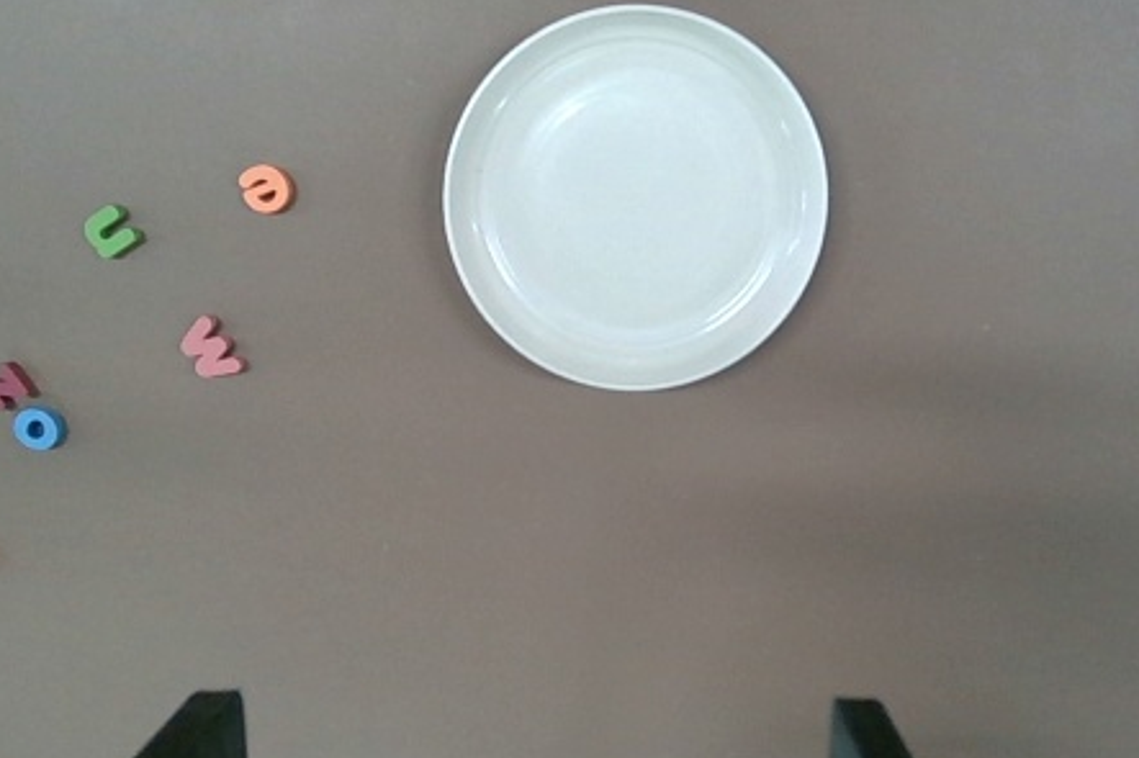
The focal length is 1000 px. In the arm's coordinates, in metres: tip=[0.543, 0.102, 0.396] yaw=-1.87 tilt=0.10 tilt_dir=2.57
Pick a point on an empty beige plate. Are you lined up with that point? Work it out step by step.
Empty beige plate: pixel (636, 199)
Going straight down, the gripper lands at: (604, 316)
Gap right in the picture ≈ 0.018 m
Gap up in the picture ≈ 0.064 m
Picture right, in the arm's axes = (cos(yaw), sin(yaw)) = (cos(-1.87), sin(-1.87)) = (-0.295, -0.956)
Picture up, in the arm's axes = (-sin(yaw), cos(yaw)) = (0.956, -0.295)
Move = gap right × picture right + gap up × picture up = 0.018 × (-0.295, -0.956) + 0.064 × (0.956, -0.295) = (0.056, -0.036) m
New position = tip + move = (0.543, 0.102) + (0.056, -0.036) = (0.599, 0.066) m
Length of the move = √(0.056² + (-0.036)²) = 0.067 m
Lined up (within 0.02 m)? 0.067 ≥ 0.02, so no
